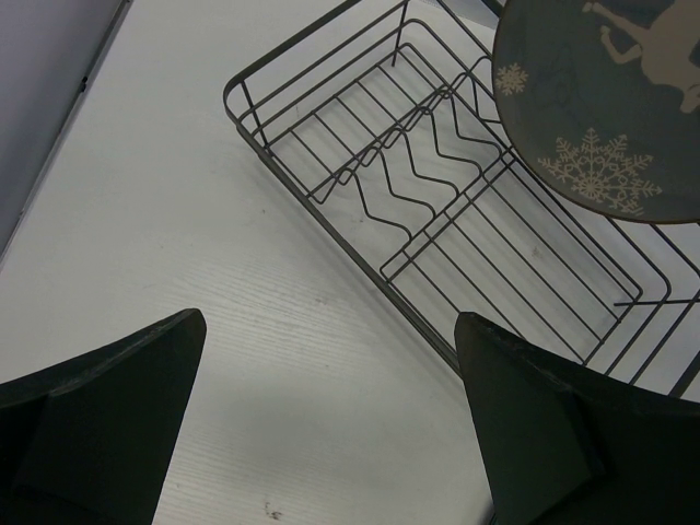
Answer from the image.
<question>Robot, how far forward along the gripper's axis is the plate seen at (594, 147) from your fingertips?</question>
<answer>Around 19.1 cm to go.</answer>
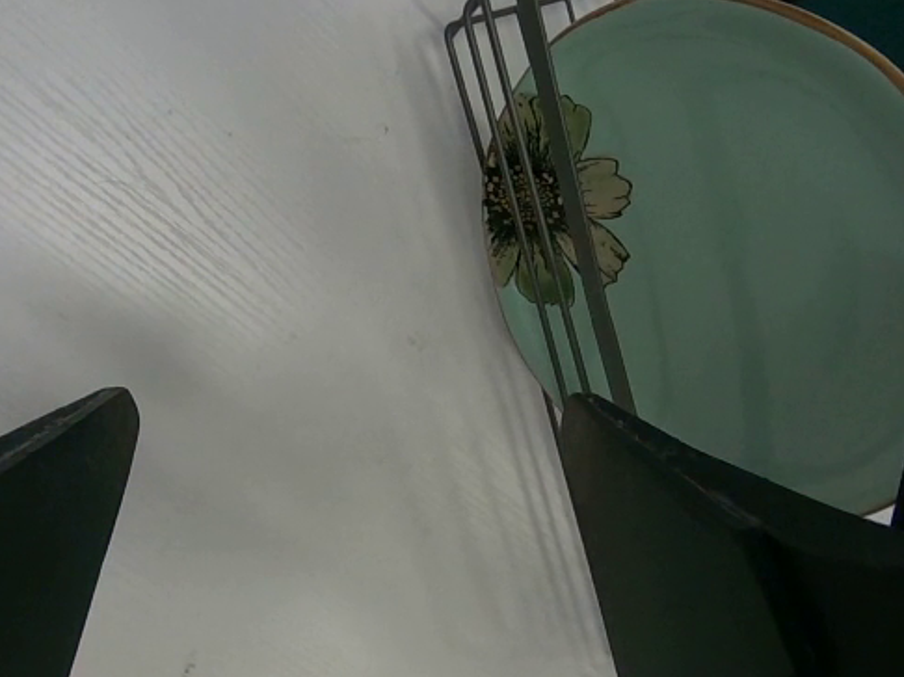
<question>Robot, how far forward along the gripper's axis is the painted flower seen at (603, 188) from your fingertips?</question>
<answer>Around 13.9 cm to go.</answer>
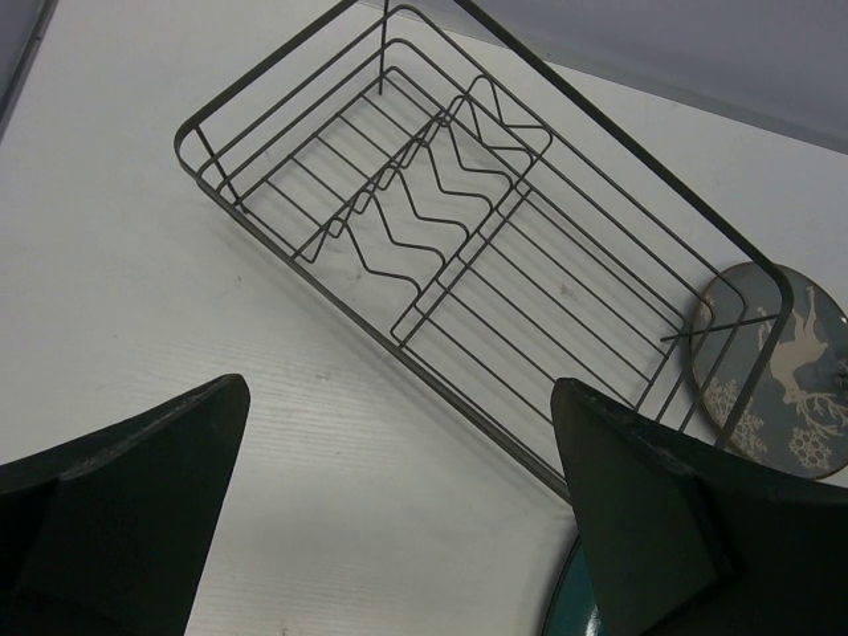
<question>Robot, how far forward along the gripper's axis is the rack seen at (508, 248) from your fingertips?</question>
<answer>Around 27.0 cm to go.</answer>
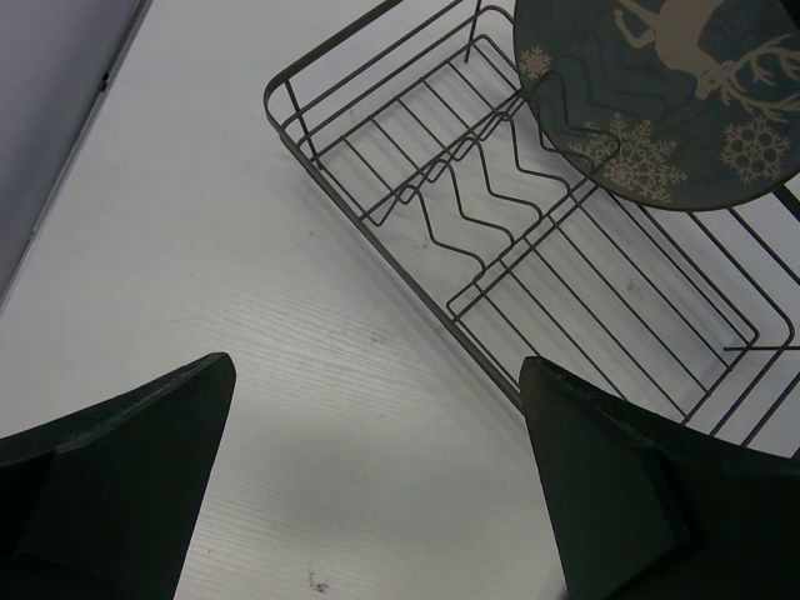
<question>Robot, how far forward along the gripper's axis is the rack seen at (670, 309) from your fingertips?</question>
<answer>Around 19.0 cm to go.</answer>
